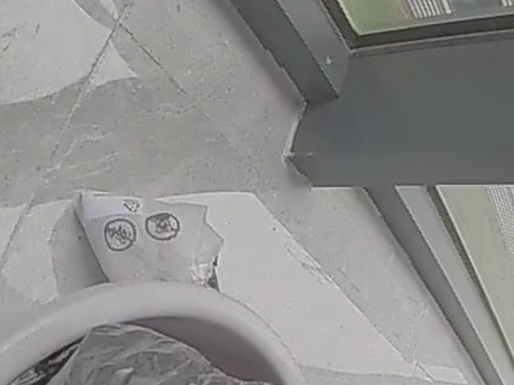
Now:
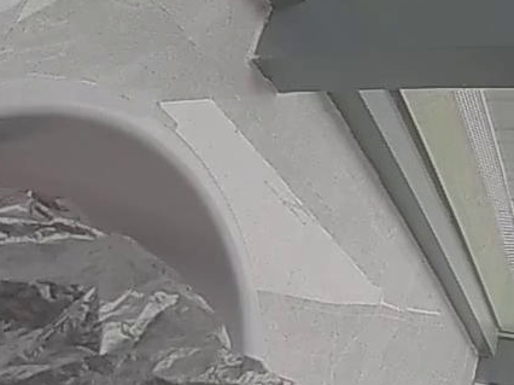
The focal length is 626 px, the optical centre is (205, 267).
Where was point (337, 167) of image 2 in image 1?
[370, 254]
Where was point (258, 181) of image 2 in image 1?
[295, 276]
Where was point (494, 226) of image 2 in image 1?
out of view
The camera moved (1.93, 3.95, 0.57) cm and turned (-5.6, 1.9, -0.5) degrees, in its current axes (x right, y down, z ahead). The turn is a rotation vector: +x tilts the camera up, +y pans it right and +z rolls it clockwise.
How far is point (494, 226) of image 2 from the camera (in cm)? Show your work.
Same point in image 1: out of view, so can't triangulate
Depth ~ 118.9 cm
